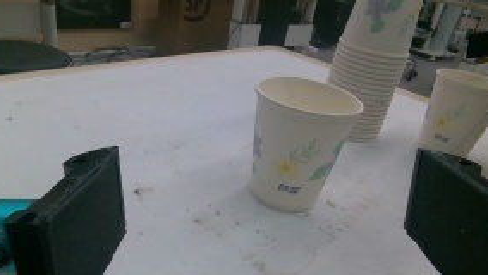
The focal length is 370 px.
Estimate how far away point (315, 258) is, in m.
0.234
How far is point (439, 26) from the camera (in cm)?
387.2
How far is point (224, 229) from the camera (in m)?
0.244
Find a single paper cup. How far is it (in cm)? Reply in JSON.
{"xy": [301, 143], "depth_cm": 23.7}
